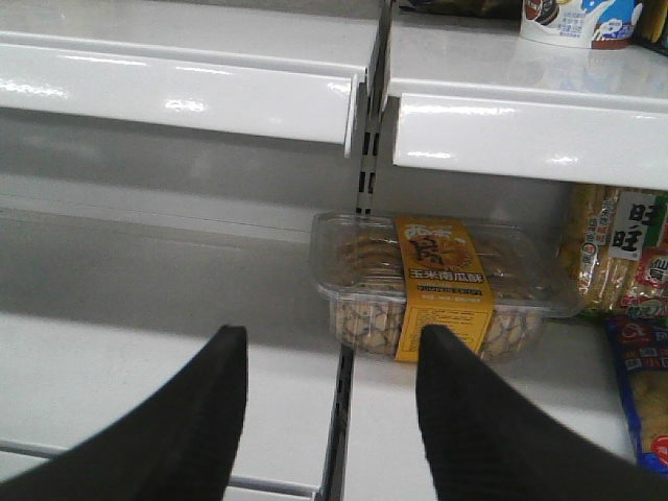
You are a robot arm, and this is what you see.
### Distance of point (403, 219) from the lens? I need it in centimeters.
55.0 centimeters.

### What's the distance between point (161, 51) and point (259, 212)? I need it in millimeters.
The distance is about 428 millimeters.

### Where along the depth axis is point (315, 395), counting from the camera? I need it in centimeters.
Roughly 44.8 centimeters.

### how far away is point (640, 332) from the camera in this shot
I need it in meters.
Point (640, 332) sits about 0.506 meters away.

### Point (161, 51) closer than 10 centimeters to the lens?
no

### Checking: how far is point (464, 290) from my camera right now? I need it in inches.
Approximately 17.3 inches.

